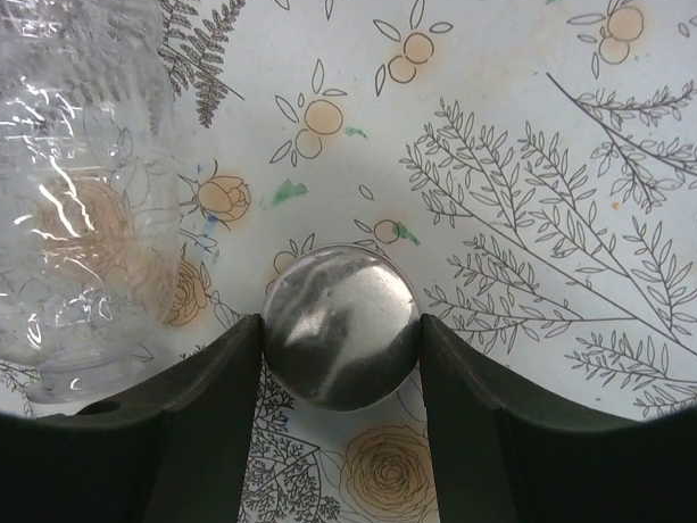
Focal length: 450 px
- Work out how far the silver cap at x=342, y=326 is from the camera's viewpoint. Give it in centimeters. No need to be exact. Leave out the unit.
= 14
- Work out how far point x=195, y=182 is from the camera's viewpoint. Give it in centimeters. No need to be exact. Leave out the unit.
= 16
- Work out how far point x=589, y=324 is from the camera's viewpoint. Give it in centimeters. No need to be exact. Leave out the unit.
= 15
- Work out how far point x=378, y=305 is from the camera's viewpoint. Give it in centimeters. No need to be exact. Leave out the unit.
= 14
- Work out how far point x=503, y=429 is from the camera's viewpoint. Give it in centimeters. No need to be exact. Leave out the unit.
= 7
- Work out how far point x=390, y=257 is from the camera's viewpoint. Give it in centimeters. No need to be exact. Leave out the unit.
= 15
